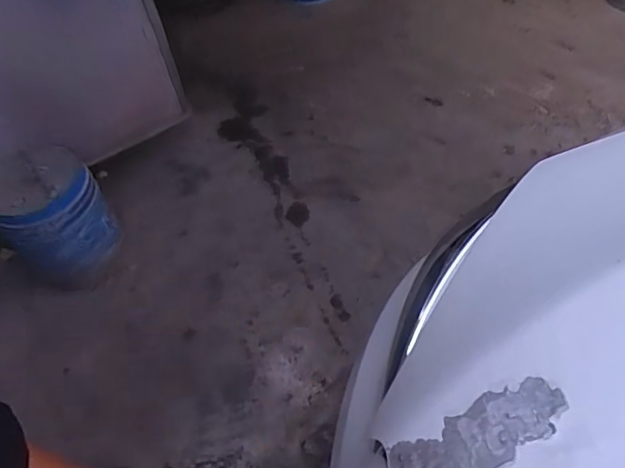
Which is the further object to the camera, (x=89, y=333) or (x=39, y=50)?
(x=89, y=333)

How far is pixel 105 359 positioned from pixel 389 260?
2.861 ft

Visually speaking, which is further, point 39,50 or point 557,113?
point 557,113

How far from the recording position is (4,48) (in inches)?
49.91

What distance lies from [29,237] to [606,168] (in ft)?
4.458

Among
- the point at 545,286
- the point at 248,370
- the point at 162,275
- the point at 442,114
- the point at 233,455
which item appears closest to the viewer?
the point at 545,286

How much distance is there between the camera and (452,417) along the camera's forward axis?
441mm

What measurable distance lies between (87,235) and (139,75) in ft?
1.551

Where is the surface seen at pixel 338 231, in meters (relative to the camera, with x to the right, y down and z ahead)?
(0.082, -0.009, 1.616)

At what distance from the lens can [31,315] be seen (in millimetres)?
1534

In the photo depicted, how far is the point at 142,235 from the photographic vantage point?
1669 mm

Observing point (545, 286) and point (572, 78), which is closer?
point (545, 286)

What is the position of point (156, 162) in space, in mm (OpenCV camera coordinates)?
(-545, -252, 1810)

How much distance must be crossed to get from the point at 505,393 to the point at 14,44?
1.360 meters

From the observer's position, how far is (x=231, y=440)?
127.9cm

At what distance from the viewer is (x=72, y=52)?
131.6 centimetres

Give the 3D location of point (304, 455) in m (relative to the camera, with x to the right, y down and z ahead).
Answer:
(-0.019, 0.527, 1.252)

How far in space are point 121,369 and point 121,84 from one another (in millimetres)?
794

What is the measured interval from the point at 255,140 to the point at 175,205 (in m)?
0.367

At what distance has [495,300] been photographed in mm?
504

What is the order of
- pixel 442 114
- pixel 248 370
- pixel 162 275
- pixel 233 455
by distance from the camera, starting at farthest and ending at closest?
pixel 442 114 > pixel 162 275 > pixel 248 370 > pixel 233 455

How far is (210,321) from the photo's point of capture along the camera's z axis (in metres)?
1.493

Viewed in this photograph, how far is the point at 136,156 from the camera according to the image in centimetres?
184.1
